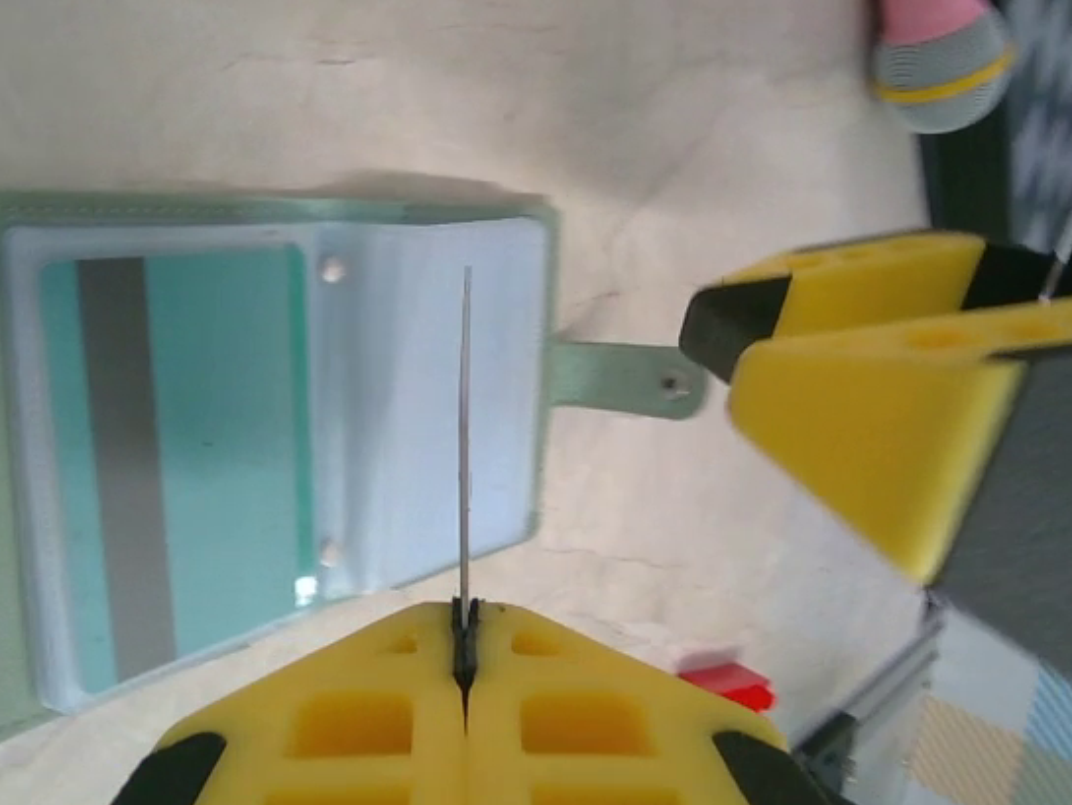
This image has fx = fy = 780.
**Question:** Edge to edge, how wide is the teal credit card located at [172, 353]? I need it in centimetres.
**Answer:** 5.3 cm

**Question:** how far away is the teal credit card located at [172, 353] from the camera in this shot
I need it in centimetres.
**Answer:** 15.1 cm

